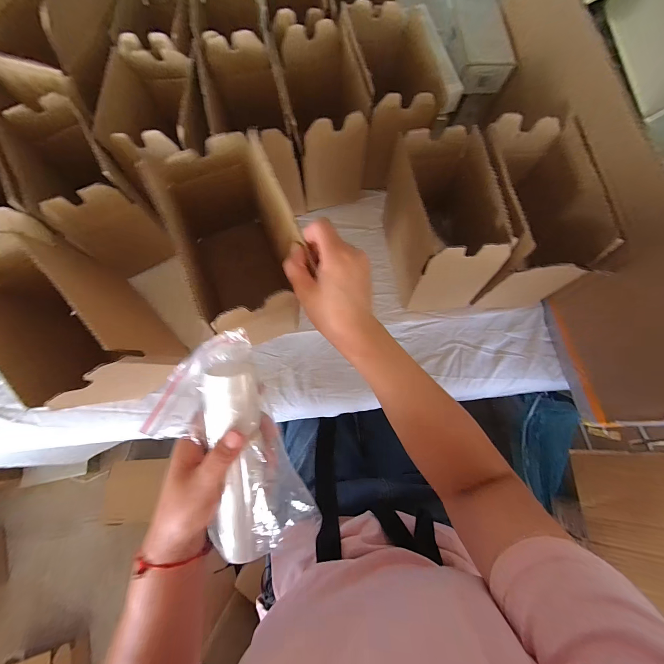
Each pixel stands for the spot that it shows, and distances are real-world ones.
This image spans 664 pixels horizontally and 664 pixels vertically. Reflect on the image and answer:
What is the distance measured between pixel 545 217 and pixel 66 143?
722mm

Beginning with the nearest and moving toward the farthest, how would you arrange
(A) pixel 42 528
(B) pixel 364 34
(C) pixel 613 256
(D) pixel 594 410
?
(C) pixel 613 256
(D) pixel 594 410
(B) pixel 364 34
(A) pixel 42 528

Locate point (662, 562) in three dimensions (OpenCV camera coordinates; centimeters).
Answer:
(44.5, 31.0, 40.7)

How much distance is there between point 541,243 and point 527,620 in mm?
442

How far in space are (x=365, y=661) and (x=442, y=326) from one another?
387mm

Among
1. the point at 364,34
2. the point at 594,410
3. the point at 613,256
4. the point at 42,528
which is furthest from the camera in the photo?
the point at 42,528

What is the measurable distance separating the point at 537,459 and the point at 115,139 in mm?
995

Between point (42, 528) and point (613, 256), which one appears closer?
point (613, 256)

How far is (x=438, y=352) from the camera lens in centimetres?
46.8

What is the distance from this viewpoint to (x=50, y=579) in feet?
3.292

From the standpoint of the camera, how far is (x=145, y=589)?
255 millimetres

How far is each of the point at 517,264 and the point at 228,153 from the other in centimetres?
34.7

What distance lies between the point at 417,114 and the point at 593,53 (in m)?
0.195

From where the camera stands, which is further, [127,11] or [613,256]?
[127,11]

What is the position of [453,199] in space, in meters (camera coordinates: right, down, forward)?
(0.189, -0.206, 0.469)

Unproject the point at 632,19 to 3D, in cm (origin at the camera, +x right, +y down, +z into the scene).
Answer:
(37.6, -39.1, 37.9)

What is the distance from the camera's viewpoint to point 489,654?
0.172 metres

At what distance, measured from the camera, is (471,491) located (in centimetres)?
28.6

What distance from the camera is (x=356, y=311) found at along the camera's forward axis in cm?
27.1

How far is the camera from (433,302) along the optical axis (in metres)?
0.462

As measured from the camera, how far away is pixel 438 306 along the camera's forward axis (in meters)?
0.473

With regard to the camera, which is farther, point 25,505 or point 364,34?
point 25,505

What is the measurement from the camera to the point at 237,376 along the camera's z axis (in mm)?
244
